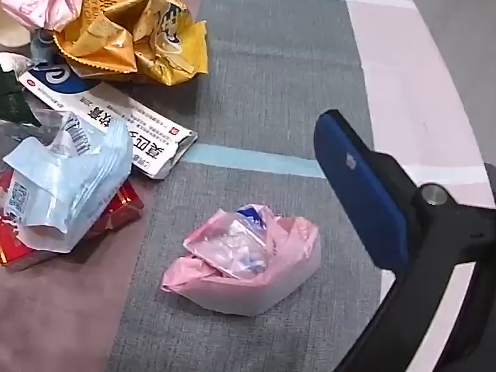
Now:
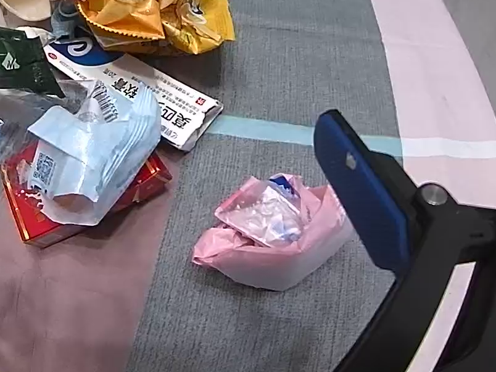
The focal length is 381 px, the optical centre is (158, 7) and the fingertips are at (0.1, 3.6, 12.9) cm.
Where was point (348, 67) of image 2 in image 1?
[326, 93]
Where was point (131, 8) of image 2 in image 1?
[104, 41]
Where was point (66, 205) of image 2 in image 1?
[40, 233]
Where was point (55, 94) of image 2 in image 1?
[31, 123]
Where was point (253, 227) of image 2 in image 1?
[220, 258]
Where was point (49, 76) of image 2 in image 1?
[24, 107]
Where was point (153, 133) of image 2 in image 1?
[124, 165]
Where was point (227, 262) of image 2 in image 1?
[195, 290]
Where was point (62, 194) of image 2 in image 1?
[33, 224]
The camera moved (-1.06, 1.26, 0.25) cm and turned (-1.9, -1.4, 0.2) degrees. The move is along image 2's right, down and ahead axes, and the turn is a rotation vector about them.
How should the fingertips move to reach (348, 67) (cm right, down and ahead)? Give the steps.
In image 1: (326, 93)
Lens distortion: too large to triangulate
Depth ≈ 28.0 cm
Right of the camera ≈ 15.5 cm
Down from the camera ≈ 4.9 cm
Offset = (right, down, depth) - fingertips = (15.5, 4.9, 28.0) - (0.1, 3.6, 12.9) = (15.4, 1.3, 15.1) cm
Between the fingers? no
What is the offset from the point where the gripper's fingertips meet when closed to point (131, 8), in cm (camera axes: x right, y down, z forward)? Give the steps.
In image 1: (104, 41)
Lens distortion: too large to triangulate
Depth ≈ 23.0 cm
Right of the camera = (x - centre x) × depth / focal length = (131 - 158) × 23.0 / 381 = -1.6 cm
Down from the camera = (y - centre y) × depth / focal length = (8 - 7) × 23.0 / 381 = 0.1 cm
Offset = (right, down, depth) - fingertips = (-1.6, 0.1, 23.0) - (0.1, 3.6, 12.9) = (-1.7, -3.5, 10.1) cm
Between the fingers? no
